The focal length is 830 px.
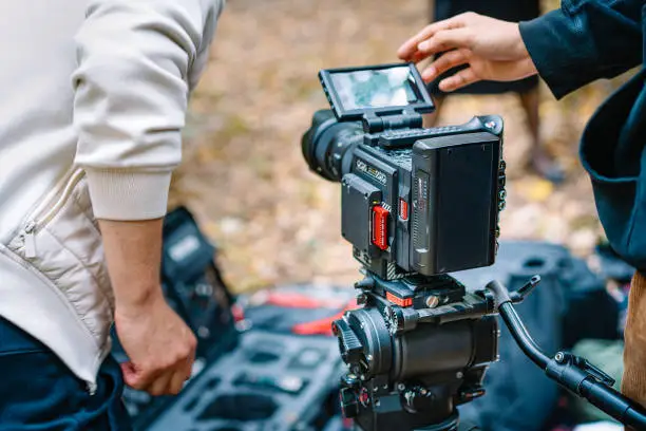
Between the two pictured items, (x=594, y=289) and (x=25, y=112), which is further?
(x=594, y=289)

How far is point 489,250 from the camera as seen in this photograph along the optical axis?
4.45ft

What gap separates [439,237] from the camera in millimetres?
1302

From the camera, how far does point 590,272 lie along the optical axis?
2.75m

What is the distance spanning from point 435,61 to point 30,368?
0.98m

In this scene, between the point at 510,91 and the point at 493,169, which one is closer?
the point at 493,169

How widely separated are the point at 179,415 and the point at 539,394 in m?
1.03

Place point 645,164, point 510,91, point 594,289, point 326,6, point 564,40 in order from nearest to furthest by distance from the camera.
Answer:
point 645,164 < point 564,40 < point 594,289 < point 510,91 < point 326,6

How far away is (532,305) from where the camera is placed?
93.7 inches

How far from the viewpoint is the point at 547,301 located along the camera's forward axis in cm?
240

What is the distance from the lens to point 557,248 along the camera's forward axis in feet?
8.92

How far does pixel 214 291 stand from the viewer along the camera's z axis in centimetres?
289

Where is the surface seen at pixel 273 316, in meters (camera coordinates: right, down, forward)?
(-0.18, 0.37, 3.02)

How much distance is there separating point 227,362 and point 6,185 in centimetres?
158

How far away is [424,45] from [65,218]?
0.77 m

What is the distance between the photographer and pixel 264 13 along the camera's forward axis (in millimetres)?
8656

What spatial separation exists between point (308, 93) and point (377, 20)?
2157mm

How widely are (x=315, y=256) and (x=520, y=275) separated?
163 cm

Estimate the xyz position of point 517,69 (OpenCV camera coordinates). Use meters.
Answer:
(0.38, -0.28, 1.61)

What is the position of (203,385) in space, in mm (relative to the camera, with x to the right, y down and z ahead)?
(-372, 526, 2584)

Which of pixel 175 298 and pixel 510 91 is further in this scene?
pixel 510 91

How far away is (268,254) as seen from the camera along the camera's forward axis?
13.1 feet

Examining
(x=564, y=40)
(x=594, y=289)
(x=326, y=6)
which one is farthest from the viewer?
(x=326, y=6)
